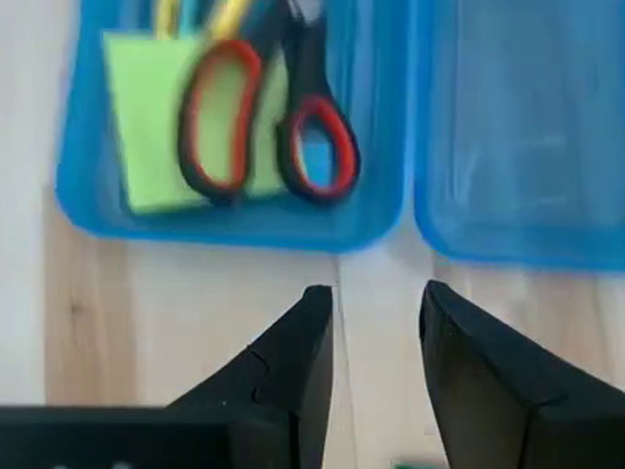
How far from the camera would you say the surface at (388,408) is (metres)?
Depth: 0.227 m.
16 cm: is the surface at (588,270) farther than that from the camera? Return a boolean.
true
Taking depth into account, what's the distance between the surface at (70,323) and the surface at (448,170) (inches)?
It's about 7.5 in.
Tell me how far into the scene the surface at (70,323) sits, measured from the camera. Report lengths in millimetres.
Looks like 228 mm.
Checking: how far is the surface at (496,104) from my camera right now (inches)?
I'd estimate 9.8 in.
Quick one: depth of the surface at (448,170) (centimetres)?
I'd estimate 24.3 cm.
